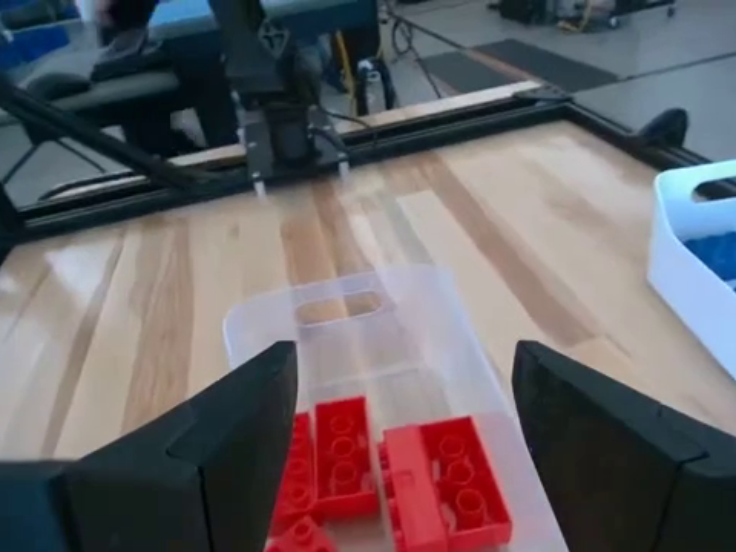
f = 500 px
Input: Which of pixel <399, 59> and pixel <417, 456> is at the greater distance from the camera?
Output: Pixel <399, 59>.
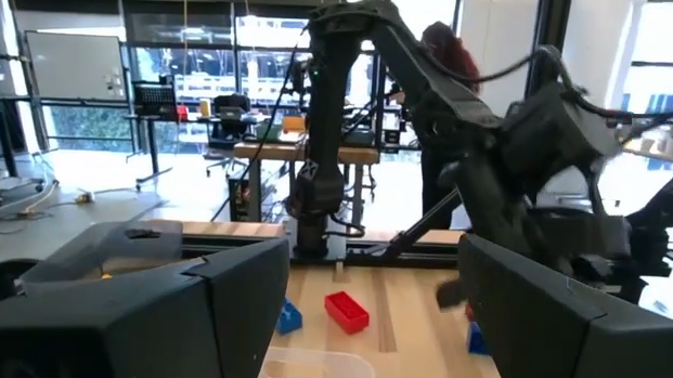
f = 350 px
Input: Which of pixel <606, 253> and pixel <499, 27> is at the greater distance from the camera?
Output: Pixel <499, 27>.
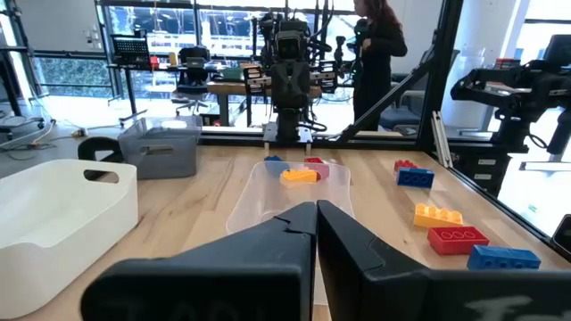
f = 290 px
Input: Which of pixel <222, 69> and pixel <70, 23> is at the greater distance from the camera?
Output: Pixel <70, 23>.
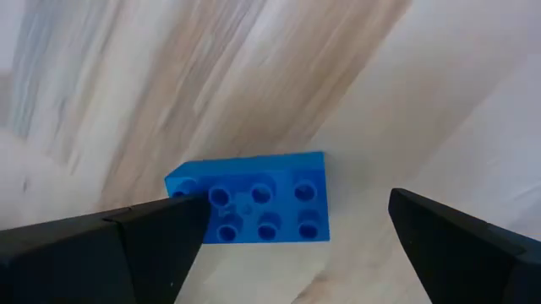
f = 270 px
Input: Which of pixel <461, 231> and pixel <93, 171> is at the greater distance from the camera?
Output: Pixel <93, 171>.
